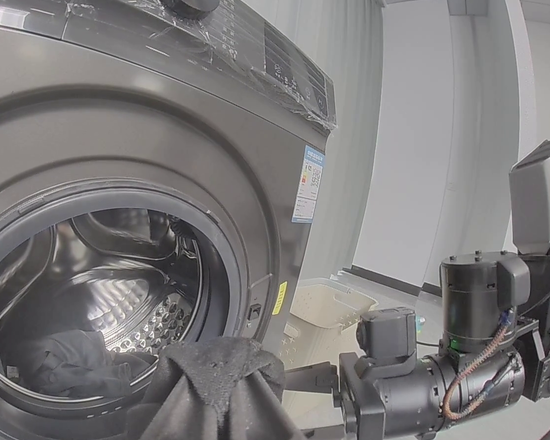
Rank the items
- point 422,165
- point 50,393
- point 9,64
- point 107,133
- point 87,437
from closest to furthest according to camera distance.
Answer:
point 9,64
point 107,133
point 87,437
point 50,393
point 422,165

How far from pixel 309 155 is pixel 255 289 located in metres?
0.209

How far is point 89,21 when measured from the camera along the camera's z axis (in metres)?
0.116

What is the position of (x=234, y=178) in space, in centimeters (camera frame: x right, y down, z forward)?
(-4.3, -4.6, 27.4)

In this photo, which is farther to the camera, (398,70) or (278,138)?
(398,70)

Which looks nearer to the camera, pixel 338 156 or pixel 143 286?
pixel 143 286

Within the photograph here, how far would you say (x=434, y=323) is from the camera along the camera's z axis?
163.8 centimetres

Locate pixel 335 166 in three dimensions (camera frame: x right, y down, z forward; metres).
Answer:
(0.427, -0.368, 1.778)

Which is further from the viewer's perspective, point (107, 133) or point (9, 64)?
point (107, 133)

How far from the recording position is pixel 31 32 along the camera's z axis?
0.294 ft

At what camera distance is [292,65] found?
30.2 cm

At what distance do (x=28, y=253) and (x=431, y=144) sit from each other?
2699 mm

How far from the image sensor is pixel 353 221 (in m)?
2.284

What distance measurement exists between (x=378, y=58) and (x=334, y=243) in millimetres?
1806

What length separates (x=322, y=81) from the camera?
0.374m

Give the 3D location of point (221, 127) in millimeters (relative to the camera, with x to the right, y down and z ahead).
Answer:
(-49, -91, 237)

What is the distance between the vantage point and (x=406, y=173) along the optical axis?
226.3 centimetres

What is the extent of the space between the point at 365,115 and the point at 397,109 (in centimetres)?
48.0

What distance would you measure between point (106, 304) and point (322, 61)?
1602mm

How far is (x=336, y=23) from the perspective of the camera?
1478mm

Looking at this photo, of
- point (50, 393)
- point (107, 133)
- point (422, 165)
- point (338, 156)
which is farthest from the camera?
point (422, 165)

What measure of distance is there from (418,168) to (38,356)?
2.648 meters

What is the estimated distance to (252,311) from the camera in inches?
14.30
